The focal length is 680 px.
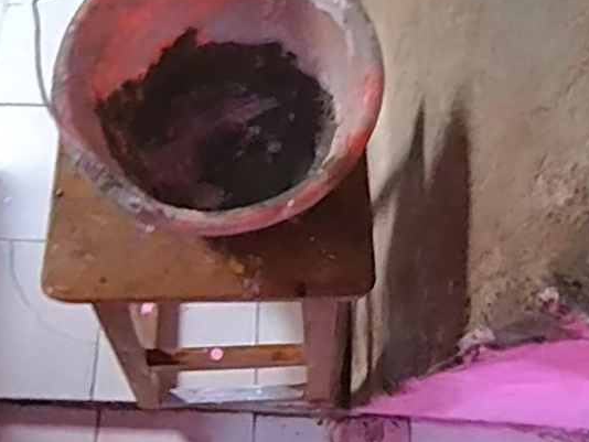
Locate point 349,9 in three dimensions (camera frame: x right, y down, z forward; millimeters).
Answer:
(42, -163, 519)

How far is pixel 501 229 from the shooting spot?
46.7 centimetres

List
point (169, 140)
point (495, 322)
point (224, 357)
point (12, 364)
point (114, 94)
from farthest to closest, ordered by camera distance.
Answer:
point (12, 364) > point (224, 357) > point (169, 140) > point (114, 94) > point (495, 322)

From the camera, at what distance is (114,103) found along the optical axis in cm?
57.6

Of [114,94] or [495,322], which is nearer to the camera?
[495,322]

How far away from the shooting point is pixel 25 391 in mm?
1292

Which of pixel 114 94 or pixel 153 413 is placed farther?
pixel 153 413

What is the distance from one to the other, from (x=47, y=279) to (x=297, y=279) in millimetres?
220

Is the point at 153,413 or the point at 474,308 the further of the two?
the point at 153,413

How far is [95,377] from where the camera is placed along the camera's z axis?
1.283 meters

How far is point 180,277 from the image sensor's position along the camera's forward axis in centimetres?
62.0

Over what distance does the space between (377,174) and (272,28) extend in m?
0.450

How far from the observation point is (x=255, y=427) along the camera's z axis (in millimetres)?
1347

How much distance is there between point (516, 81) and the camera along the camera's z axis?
452 millimetres

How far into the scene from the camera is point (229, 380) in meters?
1.245

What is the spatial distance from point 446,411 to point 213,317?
1.580ft

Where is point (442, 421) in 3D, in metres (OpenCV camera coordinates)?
(0.284, 0.384, 1.355)

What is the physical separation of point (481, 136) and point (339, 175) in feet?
0.408

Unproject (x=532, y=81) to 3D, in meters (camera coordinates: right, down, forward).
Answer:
(0.145, -0.086, 0.421)

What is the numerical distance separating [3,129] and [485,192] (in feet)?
4.160

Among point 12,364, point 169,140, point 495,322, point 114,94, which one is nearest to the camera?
point 495,322

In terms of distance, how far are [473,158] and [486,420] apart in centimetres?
95.0

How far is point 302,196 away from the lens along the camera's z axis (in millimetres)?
473
